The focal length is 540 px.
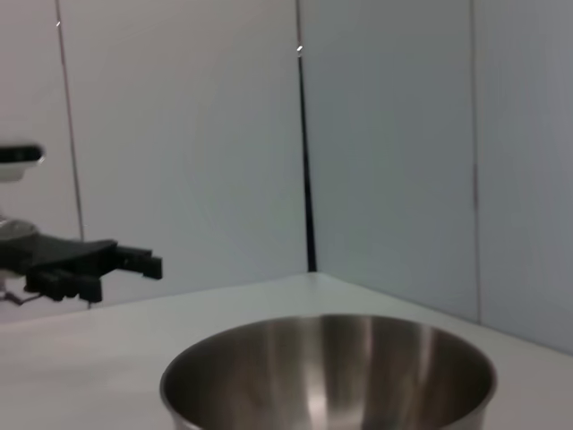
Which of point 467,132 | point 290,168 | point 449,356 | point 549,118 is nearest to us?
point 449,356

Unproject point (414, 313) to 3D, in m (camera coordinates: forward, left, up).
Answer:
(0.781, -0.176, -0.140)

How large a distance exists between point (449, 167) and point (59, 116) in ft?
1.889

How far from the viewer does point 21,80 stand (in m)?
0.796

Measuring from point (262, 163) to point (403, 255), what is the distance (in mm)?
319

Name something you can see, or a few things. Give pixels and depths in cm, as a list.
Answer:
- bowl (332, 366): 46.4 cm

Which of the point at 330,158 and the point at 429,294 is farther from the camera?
the point at 330,158

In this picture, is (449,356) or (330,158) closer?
(449,356)

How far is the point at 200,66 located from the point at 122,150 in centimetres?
19.4

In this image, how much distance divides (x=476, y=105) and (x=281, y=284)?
0.477 metres

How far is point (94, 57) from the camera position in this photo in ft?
2.755

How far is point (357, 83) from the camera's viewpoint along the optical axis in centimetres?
86.9

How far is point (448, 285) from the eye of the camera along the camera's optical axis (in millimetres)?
760

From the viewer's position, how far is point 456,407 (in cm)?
38.5

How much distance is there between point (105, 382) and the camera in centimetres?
58.5

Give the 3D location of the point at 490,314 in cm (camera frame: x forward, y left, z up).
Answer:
(70.2, -25.4, -12.7)

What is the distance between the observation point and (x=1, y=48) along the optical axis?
779mm

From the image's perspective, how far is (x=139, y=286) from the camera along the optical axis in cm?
91.3
